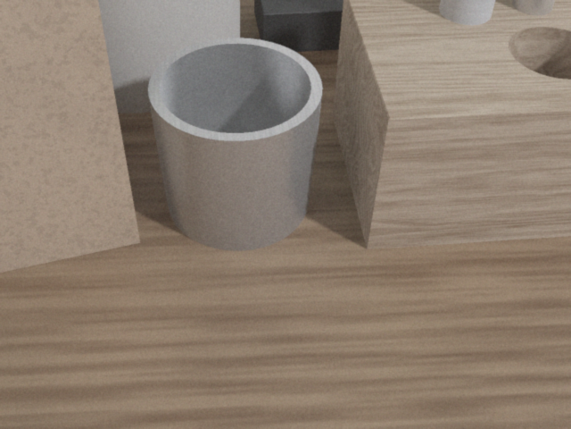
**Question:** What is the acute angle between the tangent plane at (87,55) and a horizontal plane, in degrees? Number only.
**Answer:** 90

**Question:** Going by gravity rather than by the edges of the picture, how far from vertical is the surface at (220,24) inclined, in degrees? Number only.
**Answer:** 0

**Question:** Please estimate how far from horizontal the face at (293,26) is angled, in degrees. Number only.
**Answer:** 90

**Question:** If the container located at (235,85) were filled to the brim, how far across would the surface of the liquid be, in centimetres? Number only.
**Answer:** 6

